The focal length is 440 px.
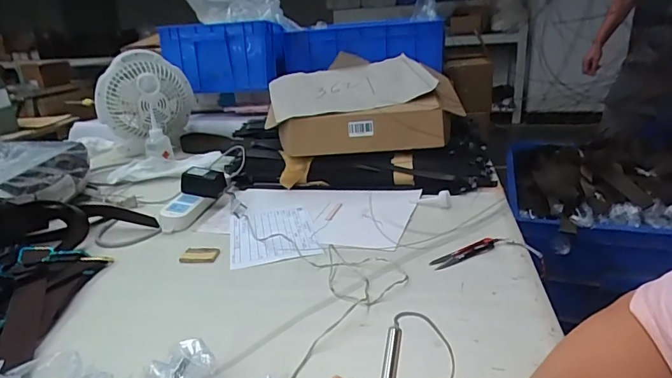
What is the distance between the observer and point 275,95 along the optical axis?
1080mm

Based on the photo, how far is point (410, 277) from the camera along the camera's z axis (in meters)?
0.59

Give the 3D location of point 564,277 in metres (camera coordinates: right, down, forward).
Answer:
(0.632, 0.245, 1.225)

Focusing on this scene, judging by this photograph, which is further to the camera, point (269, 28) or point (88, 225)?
point (269, 28)

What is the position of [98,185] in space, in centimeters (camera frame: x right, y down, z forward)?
(-56.9, -0.8, 106.5)

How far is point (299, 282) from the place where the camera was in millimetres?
609

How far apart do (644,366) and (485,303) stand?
0.20 meters

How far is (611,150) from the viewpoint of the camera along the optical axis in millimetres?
1869

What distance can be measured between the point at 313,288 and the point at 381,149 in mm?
445

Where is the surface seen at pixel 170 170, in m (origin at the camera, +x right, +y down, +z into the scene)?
(-0.408, -0.045, 1.092)

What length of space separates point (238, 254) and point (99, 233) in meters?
0.31

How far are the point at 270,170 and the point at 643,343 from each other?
0.78 m

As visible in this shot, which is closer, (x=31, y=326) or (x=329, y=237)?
(x=31, y=326)

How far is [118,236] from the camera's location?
0.81 meters

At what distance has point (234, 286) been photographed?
0.62 m

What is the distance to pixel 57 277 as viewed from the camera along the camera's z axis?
619mm

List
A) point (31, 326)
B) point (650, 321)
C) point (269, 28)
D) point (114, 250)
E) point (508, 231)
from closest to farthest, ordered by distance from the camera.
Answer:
point (650, 321) < point (31, 326) < point (508, 231) < point (114, 250) < point (269, 28)

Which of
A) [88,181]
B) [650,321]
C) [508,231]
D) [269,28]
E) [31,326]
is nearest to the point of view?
[650,321]

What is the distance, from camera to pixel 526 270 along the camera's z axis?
1.898 ft

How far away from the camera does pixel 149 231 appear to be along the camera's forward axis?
0.81 metres

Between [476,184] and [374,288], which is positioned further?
[476,184]

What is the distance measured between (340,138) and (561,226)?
69.0 centimetres

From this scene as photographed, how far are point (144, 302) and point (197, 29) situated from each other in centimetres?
100.6
